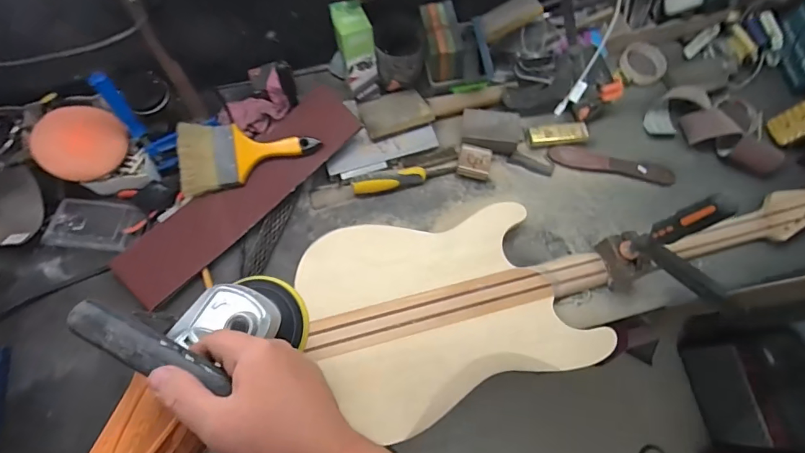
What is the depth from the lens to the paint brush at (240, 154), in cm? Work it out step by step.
Edges: (176, 143), (322, 143)
True span across the view ≈ 23.4 cm
Span in the image = 322 - 176 = 146 px
Focal length ≈ 440 px
Distance from the camera = focal length · true span / span in the image = 440 · 23.4 / 146 = 70.5 cm
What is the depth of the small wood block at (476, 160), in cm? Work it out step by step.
Edges: (457, 158), (491, 165)
True span across the view ≈ 6.0 cm
Span in the image = √((491 - 457)² + (165 - 158)²) = 35 px
Distance from the camera = focal length · true span / span in the image = 440 · 6.0 / 35 = 75.4 cm
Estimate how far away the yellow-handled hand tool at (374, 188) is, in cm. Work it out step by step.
Edges: (310, 200), (426, 171)
True span across the view ≈ 20.2 cm
Span in the image = √((426 - 310)² + (200 - 171)²) = 120 px
Distance from the camera = focal length · true span / span in the image = 440 · 20.2 / 120 = 74.1 cm
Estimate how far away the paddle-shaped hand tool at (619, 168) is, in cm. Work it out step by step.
Edges: (547, 152), (675, 177)
True span across the view ≈ 23.7 cm
Span in the image = √((675 - 547)² + (177 - 152)²) = 130 px
Distance from the camera = focal length · true span / span in the image = 440 · 23.7 / 130 = 80.2 cm
